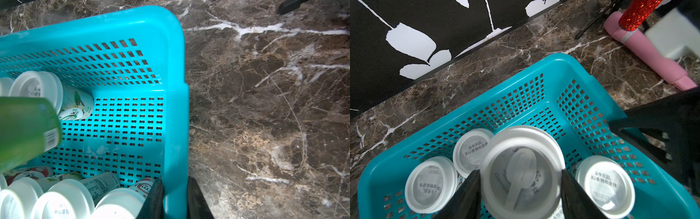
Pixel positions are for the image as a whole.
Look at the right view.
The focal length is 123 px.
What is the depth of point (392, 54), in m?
0.284
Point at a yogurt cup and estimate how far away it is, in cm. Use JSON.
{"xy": [521, 150], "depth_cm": 9.7}
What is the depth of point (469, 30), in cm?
33.3
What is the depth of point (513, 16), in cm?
36.8
